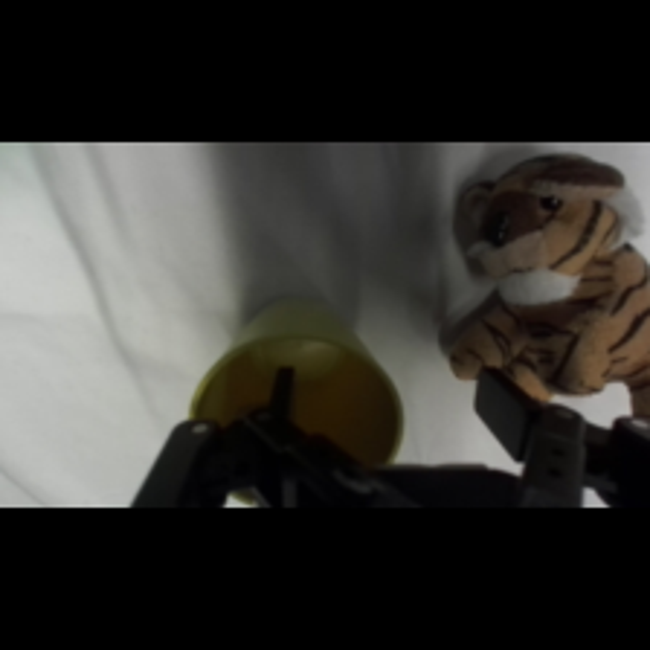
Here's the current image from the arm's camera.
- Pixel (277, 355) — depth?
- 19.0cm
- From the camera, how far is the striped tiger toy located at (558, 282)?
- 14.0cm
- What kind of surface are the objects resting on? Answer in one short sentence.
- They are resting on a wrinkled white cloth.
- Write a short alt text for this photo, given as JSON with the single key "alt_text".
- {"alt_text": "A black robot gripper reaches toward a yellow-green cup beside a plush tiger on white fabric."}
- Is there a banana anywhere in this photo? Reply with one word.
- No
